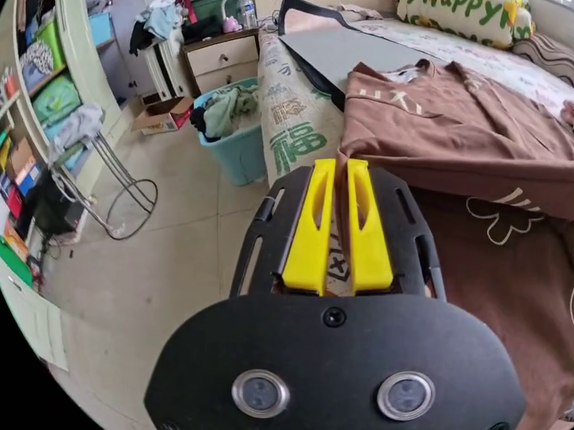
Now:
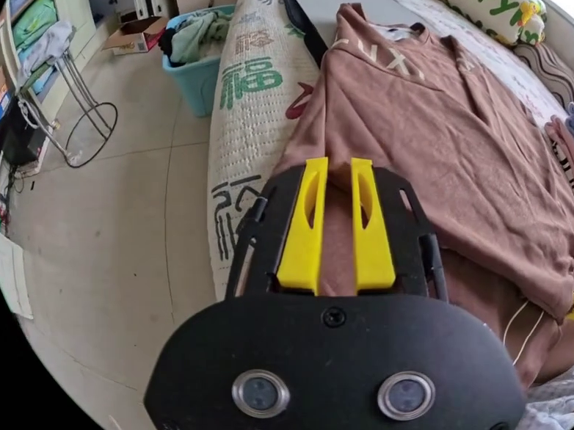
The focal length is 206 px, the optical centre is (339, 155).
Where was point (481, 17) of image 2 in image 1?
[474, 30]
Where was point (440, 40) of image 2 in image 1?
[445, 69]
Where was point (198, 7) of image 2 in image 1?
[218, 85]
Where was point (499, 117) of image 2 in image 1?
[516, 122]
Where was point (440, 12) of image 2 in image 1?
[435, 39]
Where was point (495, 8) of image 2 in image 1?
[482, 17]
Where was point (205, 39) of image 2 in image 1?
[234, 113]
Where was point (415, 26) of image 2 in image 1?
[419, 62]
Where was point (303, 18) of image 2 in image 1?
[325, 82]
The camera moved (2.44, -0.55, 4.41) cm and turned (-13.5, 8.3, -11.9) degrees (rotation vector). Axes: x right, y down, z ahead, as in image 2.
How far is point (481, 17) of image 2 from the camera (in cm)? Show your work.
Same point in image 1: (474, 30)
Lens distortion: too large to triangulate
Depth by eye ≈ 101.4 cm
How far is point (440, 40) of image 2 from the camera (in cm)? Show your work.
Same point in image 1: (445, 69)
Lens distortion: too large to triangulate
Depth by eye ≈ 47.1 cm
